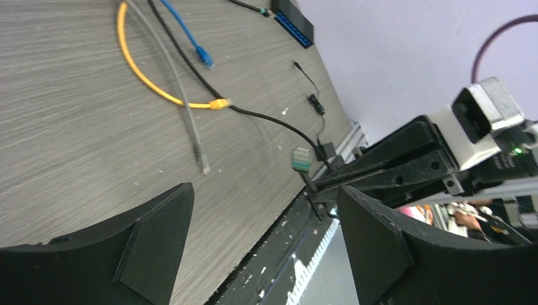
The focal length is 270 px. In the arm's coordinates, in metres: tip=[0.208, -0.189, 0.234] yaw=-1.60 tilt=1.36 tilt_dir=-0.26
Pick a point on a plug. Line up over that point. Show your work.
Plug: at (202, 53)
Going straight down, the gripper lands at: (115, 225)
Offset right in the picture ~ 0.067 m
Offset up in the picture ~ 0.262 m
Picture right, in the arm's axes = (cos(yaw), sin(yaw)) = (cos(-1.60), sin(-1.60)) = (-0.029, -1.000)
Picture up, in the arm's axes = (-sin(yaw), cos(yaw)) = (1.000, -0.029)
Move = offset right * picture right + offset up * picture up = 0.067 * (-0.029, -1.000) + 0.262 * (1.000, -0.029) = (0.260, -0.075) m
New position = tip + move = (0.208, -0.189) + (0.260, -0.075) = (0.468, -0.264) m
Distance to move = sqrt(0.260**2 + (-0.075)**2) = 0.271 m
Lined up before moving (within 0.02 m)? 0.271 >= 0.02, so no
